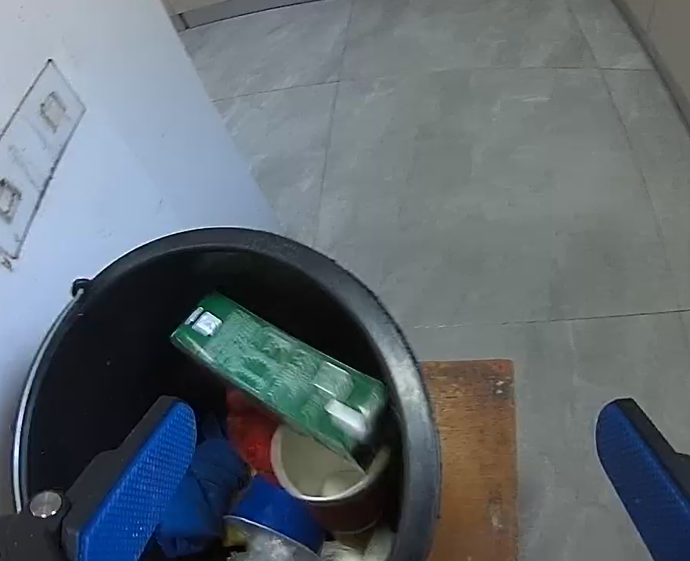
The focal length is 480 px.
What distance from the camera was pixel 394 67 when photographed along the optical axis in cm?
130.8

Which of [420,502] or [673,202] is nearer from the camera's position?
[420,502]

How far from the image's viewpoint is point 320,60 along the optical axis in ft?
4.594

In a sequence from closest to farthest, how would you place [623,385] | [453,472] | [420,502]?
[420,502] < [453,472] < [623,385]

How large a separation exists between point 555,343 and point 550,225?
27.1 centimetres

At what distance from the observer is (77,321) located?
257 millimetres

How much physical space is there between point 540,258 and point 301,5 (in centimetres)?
133.5

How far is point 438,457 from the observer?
0.180m

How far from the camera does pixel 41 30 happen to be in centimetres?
35.3

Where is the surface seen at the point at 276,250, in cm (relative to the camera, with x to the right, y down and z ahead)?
(-3.4, -1.5, 24.1)

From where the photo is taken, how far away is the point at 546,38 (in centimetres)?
124.8

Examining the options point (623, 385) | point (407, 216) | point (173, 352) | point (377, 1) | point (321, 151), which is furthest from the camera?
point (377, 1)

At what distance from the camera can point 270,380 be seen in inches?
9.92

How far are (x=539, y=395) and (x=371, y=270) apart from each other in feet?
1.399

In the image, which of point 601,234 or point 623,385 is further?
point 601,234

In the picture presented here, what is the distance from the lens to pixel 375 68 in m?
1.321

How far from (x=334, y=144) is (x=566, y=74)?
27.04 inches

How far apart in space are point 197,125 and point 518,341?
68.2cm

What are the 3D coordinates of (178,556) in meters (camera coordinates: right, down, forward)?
(-0.128, 0.203, 0.299)

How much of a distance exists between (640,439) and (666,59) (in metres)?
1.363

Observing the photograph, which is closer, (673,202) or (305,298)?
(305,298)

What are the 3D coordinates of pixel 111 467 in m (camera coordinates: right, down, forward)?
(-0.047, 0.037, 0.083)

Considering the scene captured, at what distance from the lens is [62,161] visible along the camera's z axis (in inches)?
16.15
